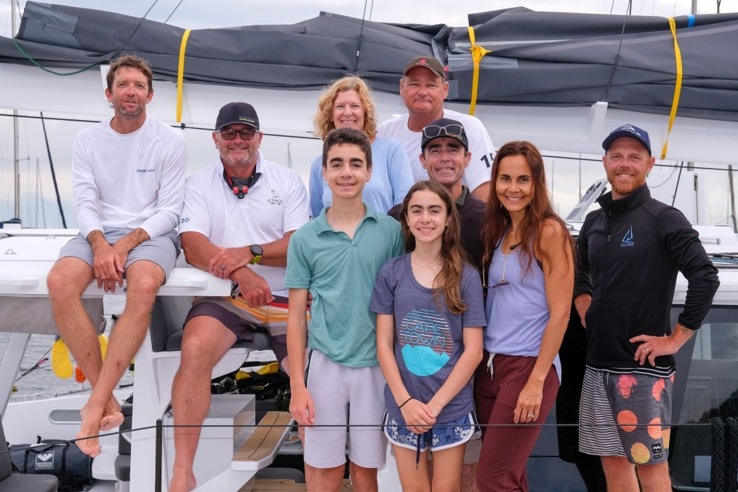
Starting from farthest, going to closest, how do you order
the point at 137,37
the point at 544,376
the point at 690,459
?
the point at 137,37 > the point at 690,459 > the point at 544,376

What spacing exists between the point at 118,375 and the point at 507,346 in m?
1.52

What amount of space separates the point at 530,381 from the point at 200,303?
1428 mm

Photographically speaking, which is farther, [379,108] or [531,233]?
[379,108]

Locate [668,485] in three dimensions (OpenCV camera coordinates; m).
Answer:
(1.09, 0.87, 2.74)

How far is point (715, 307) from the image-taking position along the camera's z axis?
3.21m

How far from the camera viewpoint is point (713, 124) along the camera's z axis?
4078 millimetres

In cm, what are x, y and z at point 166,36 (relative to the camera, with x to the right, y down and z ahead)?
(-104, -107, 387)

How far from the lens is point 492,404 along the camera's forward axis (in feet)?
8.83

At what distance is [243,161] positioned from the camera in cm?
331

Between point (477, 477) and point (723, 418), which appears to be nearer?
point (477, 477)

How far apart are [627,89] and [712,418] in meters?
1.79

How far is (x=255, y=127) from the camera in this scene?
331 centimetres

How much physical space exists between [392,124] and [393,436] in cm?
173

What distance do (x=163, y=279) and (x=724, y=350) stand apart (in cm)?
235

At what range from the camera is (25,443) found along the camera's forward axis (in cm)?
489

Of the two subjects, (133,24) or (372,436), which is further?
(133,24)

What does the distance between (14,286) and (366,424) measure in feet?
5.02

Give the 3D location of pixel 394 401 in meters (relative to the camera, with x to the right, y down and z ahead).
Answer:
(0.09, 0.54, 2.62)

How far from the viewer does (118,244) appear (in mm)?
3108

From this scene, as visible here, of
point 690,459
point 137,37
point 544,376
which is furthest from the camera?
point 137,37

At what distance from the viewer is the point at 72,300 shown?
300 cm

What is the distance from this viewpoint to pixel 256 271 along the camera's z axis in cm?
332
